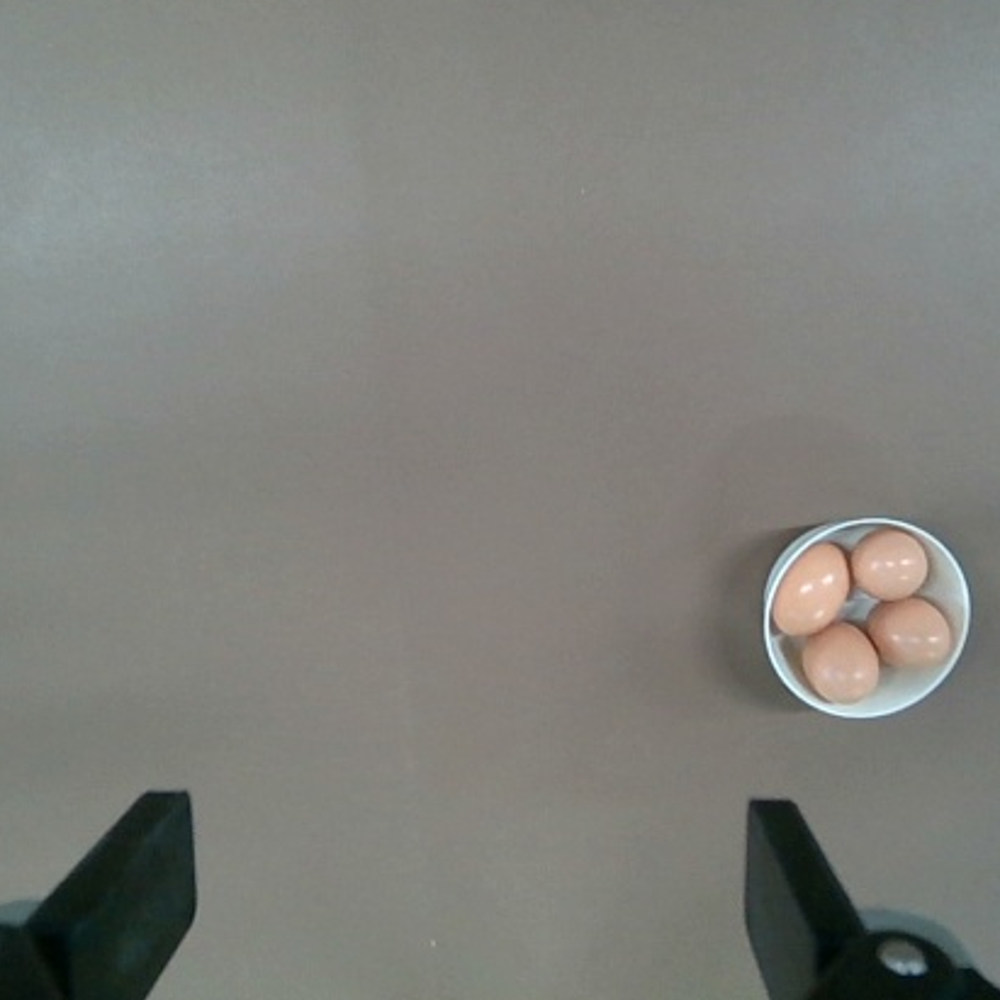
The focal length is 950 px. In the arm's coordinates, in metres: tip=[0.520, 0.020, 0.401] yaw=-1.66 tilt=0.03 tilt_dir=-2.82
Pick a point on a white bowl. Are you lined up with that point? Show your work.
White bowl: at (901, 689)
Spot straight below the gripper: (508, 479)
Error right in the picture ≈ 0.227 m
Error up in the picture ≈ -0.122 m
Picture right, in the arm's axes = (cos(yaw), sin(yaw)) = (cos(-1.66), sin(-1.66)) = (-0.089, -0.996)
Picture up, in the arm's axes = (-sin(yaw), cos(yaw)) = (0.996, -0.089)
Move = error right × picture right + error up × picture up = 0.227 × (-0.089, -0.996) + (-0.122) × (0.996, -0.089) = (-0.142, -0.215) m
Target = tip + move = (0.520, 0.020) + (-0.142, -0.215) = (0.378, -0.195) m
Length of the move = √((-0.142)² + (-0.215)²) = 0.258 m
Lined up (within 0.02 m)? 0.258 ≥ 0.02, so no
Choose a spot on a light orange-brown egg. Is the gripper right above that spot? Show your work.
Light orange-brown egg: at (911, 631)
Spot straight below the gripper: (508, 479)
Error right in the picture ≈ 0.228 m
Error up in the picture ≈ -0.085 m
Picture right, in the arm's axes = (cos(yaw), sin(yaw)) = (cos(-1.66), sin(-1.66)) = (-0.089, -0.996)
Picture up, in the arm's axes = (-sin(yaw), cos(yaw)) = (0.996, -0.089)
Move = error right × picture right + error up × picture up = 0.228 × (-0.089, -0.996) + (-0.085) × (0.996, -0.089) = (-0.105, -0.220) m
Target = tip + move = (0.520, 0.020) + (-0.105, -0.220) = (0.415, -0.200) m
Length of the move = √((-0.105)² + (-0.220)²) = 0.244 m
Lined up (within 0.02 m)? 0.244 ≥ 0.02, so no
